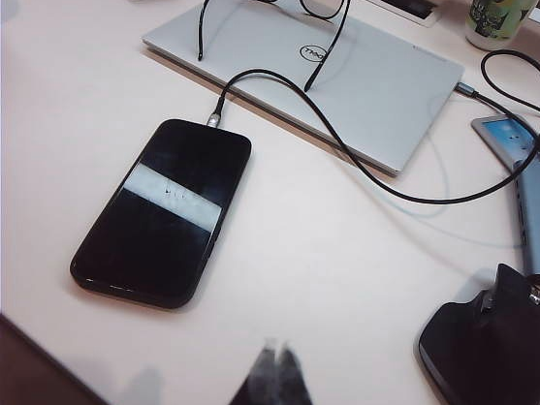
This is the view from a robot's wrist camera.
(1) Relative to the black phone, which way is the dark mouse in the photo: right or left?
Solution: Right
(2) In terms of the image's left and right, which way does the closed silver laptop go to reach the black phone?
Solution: Left
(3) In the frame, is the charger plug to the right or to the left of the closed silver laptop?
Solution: Left
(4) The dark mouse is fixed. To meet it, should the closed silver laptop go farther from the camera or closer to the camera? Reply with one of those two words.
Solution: Closer
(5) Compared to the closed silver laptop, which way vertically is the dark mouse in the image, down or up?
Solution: Down
